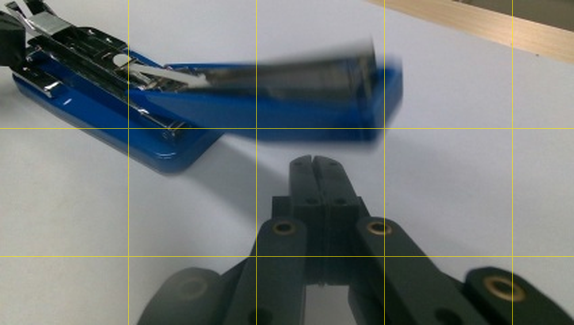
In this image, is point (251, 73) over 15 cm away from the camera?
No.
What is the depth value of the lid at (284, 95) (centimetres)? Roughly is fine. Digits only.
7
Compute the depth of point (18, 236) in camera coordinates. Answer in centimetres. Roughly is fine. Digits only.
12
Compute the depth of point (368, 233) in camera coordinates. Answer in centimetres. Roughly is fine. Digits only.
7
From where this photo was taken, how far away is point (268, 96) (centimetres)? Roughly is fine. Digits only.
8
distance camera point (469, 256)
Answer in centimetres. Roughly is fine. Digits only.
12
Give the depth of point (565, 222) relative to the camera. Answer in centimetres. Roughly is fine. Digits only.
13
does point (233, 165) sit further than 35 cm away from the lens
No.
